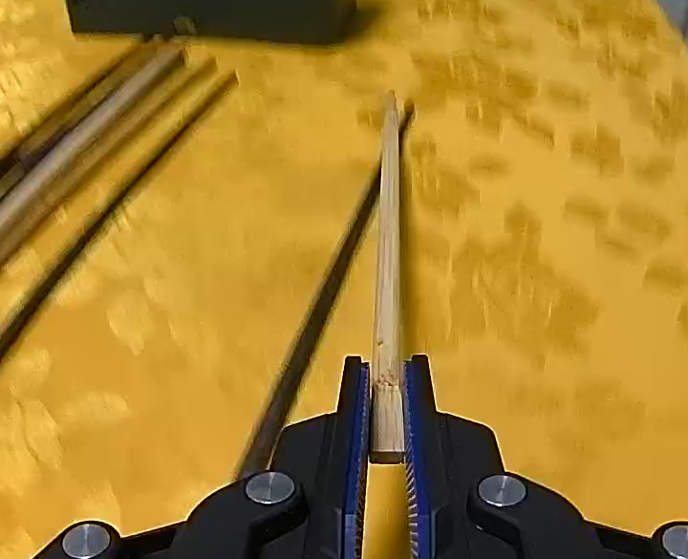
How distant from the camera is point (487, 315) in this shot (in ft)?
0.717

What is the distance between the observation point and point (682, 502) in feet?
0.539

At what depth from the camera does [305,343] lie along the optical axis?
208 mm

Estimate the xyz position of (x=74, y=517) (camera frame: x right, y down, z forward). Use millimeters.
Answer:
(-85, 76, 161)

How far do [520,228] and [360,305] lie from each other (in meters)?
0.083

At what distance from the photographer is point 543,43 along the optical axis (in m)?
0.374

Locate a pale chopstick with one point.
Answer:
[389,238]

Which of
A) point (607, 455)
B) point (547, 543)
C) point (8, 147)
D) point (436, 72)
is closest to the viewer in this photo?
point (547, 543)

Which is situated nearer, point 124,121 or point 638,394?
point 638,394

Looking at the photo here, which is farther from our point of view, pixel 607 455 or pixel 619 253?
pixel 619 253

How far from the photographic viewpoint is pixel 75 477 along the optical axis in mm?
170

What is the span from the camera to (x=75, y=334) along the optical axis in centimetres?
20.8

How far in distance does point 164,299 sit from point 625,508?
18.1 centimetres

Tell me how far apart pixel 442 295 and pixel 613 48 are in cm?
28.6

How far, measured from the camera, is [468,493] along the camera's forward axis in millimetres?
83

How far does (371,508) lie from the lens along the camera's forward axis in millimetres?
169

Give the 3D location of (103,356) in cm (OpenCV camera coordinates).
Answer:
(-8.8, 2.9, 20.2)
